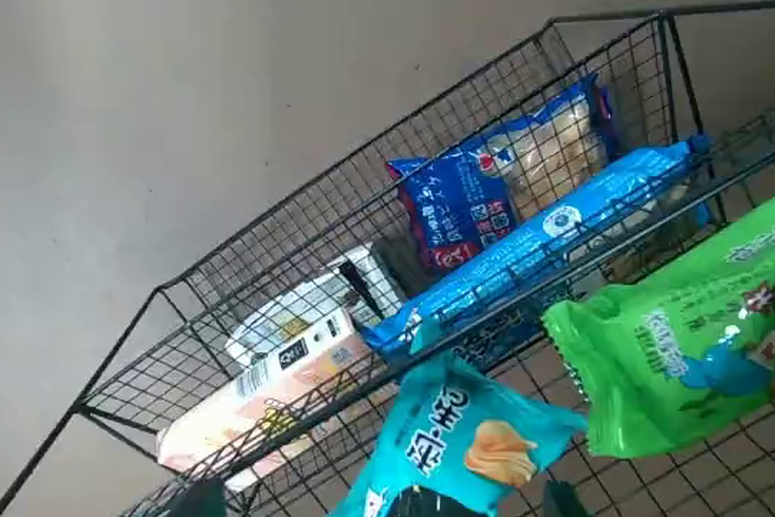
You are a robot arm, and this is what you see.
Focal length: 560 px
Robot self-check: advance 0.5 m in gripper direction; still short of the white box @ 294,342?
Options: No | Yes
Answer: No
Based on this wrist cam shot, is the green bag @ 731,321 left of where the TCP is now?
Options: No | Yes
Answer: No
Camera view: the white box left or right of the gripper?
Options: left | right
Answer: left
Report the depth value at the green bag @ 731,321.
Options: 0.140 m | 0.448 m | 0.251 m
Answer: 0.140 m
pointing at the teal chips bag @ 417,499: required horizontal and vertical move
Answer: 0.008 m right, 0.002 m down
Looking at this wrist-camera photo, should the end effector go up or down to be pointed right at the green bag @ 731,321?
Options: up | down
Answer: up
